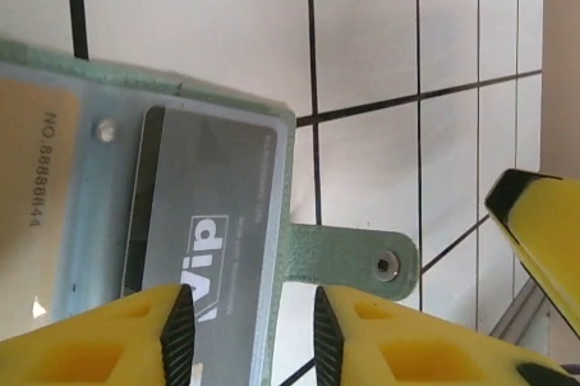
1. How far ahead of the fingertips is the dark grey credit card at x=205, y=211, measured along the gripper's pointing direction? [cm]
About 4.9 cm.
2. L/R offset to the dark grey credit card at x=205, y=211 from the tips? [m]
Left 0.014 m.
